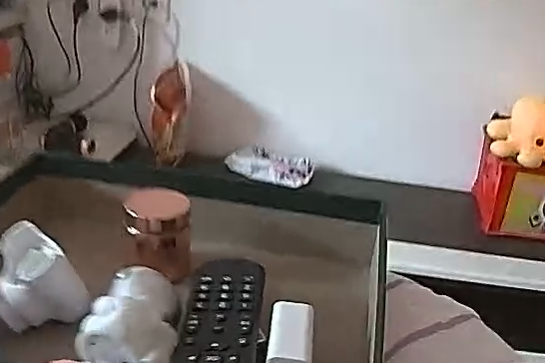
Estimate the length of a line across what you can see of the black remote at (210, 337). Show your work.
Actual size ≈ 4.4 cm
Edges: (179, 336), (261, 340)
Size in pixels = √((261 − 179)² + (340 − 336)²) = 82 px
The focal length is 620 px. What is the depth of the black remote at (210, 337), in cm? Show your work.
Depth = focal length × actual size ÷ size in pixels = 620 × 4.4 ÷ 82 = 33.3 cm
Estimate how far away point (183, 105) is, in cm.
132.9
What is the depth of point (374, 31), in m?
1.247
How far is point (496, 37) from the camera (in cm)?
118.8
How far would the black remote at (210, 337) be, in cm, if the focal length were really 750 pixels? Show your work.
Depth = focal length × actual size ÷ size in pixels = 750 × 4.4 ÷ 82 = 40.2 cm
